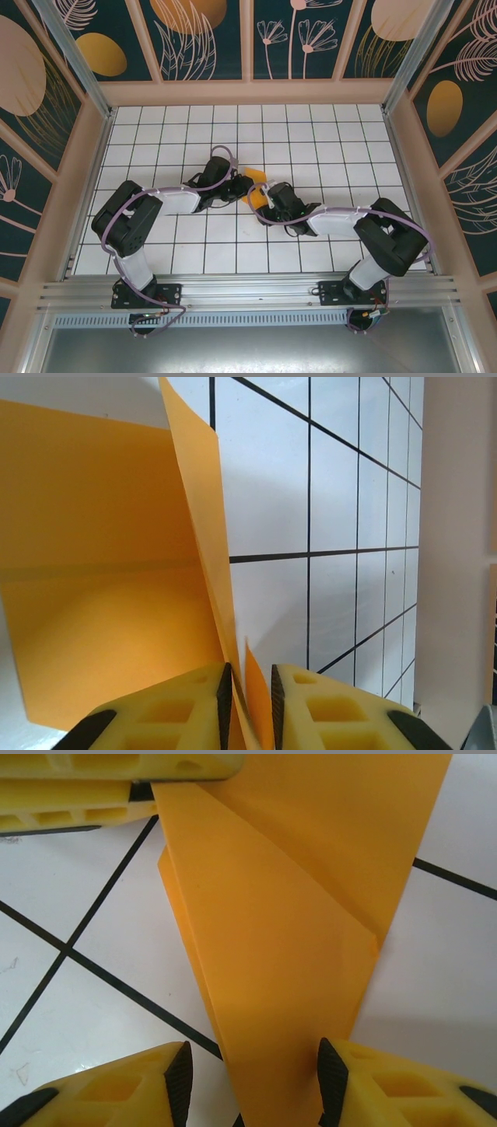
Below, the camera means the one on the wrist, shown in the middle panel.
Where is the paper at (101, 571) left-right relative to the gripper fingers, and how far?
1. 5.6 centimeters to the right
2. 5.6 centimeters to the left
2.
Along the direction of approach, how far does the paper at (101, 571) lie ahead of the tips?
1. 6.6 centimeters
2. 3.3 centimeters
2.
